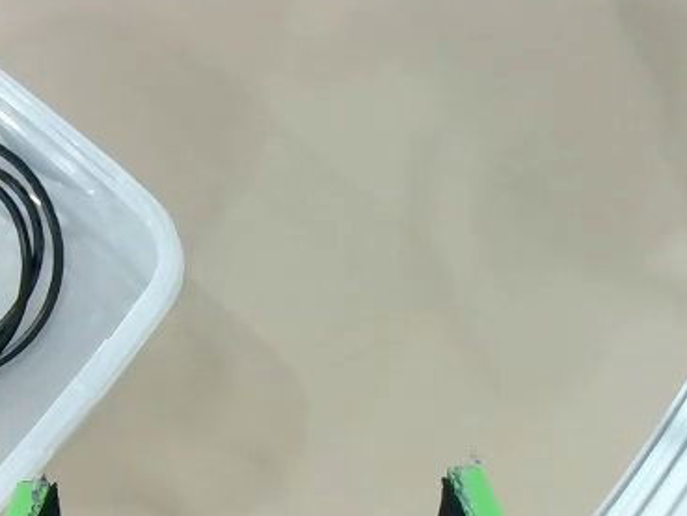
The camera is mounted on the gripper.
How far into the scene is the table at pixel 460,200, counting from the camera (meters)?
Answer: Its depth is about 0.45 m.
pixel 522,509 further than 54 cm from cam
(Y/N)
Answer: N.
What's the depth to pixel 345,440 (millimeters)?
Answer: Around 388 mm.
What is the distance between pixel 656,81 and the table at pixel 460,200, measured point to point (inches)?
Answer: Close to 9 in.
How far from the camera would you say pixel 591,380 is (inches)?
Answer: 17 in or so.
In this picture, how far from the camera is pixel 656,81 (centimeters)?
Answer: Close to 51 cm.
